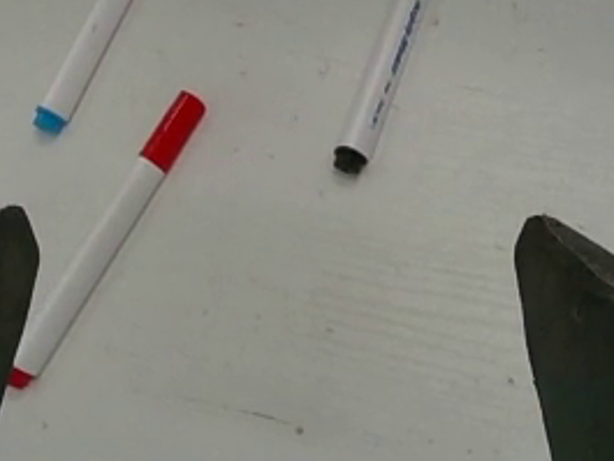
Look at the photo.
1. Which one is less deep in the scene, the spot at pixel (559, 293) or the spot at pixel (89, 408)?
The spot at pixel (559, 293).
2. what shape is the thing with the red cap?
long thin cylinder
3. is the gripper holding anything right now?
No, the jaws are open with nothing gripped between them.
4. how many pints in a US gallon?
There are 8 pints in a US gallon.
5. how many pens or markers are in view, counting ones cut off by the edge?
three
